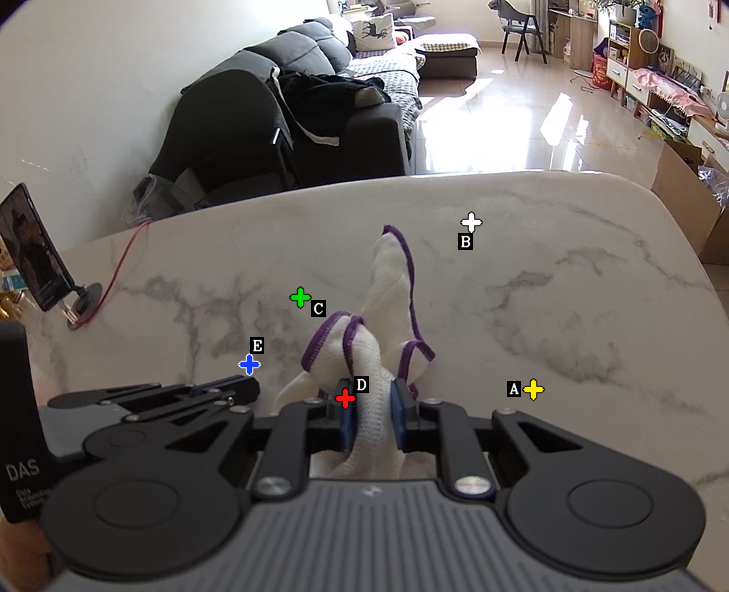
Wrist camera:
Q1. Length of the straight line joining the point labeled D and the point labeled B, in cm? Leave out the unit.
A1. 25.2

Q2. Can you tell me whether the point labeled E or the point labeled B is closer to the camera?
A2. point labeled E

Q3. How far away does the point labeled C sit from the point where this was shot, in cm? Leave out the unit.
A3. 27.9

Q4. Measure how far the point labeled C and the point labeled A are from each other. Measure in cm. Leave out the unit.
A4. 19.4

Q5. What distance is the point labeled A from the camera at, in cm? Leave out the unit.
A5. 18.6

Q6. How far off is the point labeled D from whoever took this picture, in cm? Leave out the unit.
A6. 10.5

